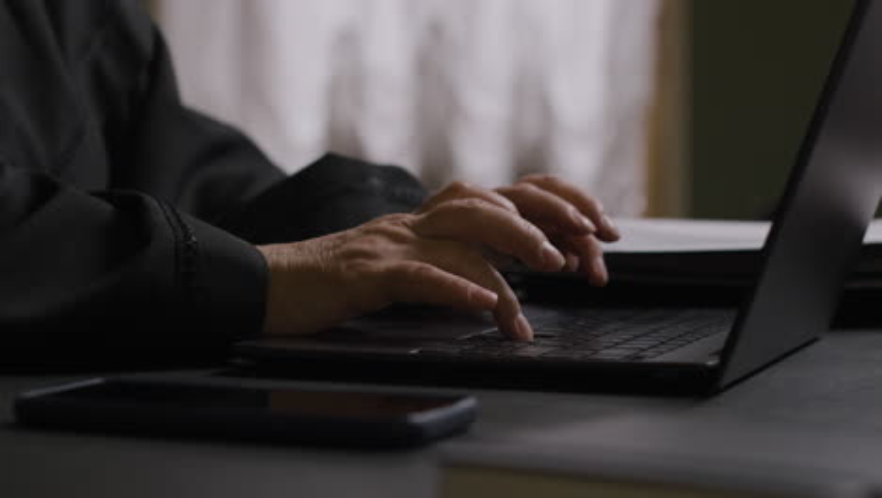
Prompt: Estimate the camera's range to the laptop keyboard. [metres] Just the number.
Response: 0.751

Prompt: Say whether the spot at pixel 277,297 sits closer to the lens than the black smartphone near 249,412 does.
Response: No

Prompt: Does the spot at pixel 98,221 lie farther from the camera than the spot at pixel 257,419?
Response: Yes

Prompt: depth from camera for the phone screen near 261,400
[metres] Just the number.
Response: 0.581

